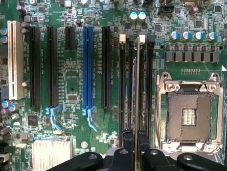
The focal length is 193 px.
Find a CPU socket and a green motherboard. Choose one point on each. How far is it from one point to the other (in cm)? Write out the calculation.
CPU socket: pixel (189, 115), depth: about 21.9 cm
Green motherboard: pixel (71, 120), depth: about 22.4 cm
Offset in the image plane: about 13.7 cm
Depth offset = 22.4 - 21.9 = 0.5 cm
Straight-line distance = sqrt(offset in the image plane^2 + depth offset^2) = sqrt(13.7^2 + 0.5^2) = 13.7 cm
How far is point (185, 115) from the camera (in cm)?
22.0
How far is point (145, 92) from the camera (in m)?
0.22
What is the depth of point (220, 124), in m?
0.22
